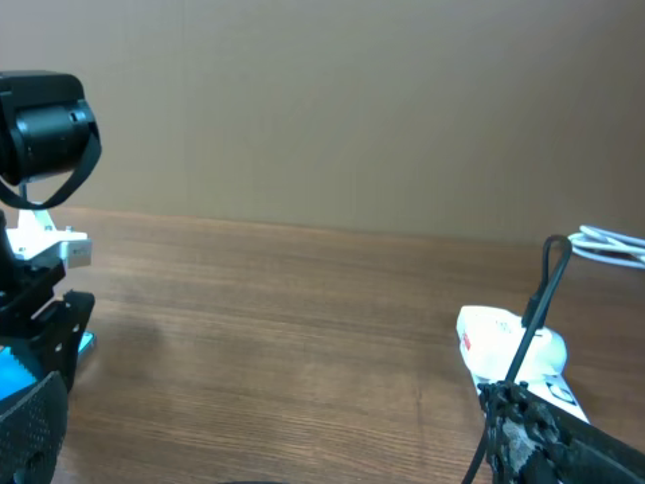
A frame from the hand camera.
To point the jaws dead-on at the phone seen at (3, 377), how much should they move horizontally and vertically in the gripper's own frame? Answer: 8.3 inches left and 6.3 inches down
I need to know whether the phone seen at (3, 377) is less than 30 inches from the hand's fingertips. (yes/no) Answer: Yes
